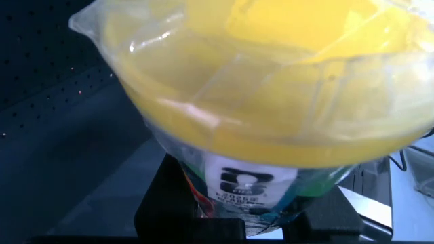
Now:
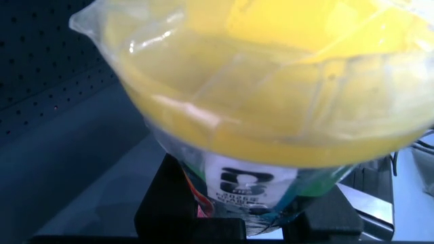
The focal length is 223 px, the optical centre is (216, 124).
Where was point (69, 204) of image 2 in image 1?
[70, 211]
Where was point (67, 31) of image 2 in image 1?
[66, 30]
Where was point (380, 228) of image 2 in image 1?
[377, 230]
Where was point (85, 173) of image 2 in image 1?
[85, 178]
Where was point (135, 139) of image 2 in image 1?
[136, 142]
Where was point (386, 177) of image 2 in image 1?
[384, 179]
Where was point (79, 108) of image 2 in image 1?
[78, 109]
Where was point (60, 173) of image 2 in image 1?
[60, 179]
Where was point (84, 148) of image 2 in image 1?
[84, 152]
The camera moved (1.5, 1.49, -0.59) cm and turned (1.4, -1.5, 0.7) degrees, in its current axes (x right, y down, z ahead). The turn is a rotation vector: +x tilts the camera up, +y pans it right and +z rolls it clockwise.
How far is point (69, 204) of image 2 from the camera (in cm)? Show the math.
Match in image 1: (70, 211)
Lens distortion: small
Corrected for the turn = (70, 211) rotated by (-1.4, 1.5, -0.7) degrees = (78, 218)
Parallax in y = 218 - 204 = 14 px
Pixels from centre = 218 - 124 = 94 px
Depth = (focal length * move down - pixels from centre * move ahead) / parallax = (223 * 1.49 - 94 * (-0.59)) / 14 = (332.27 - (-55.46)) / 14 = 387.73 / 14 = 27.7 cm
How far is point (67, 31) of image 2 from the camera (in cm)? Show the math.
Match in image 1: (66, 30)
Lens distortion: small
Corrected for the turn = (66, 30) rotated by (-1.4, 1.5, -0.7) degrees = (75, 40)
Parallax in y = 40 - 31 = 9 px, too small to triangulate
Depth by eye ≈ 34.3 cm
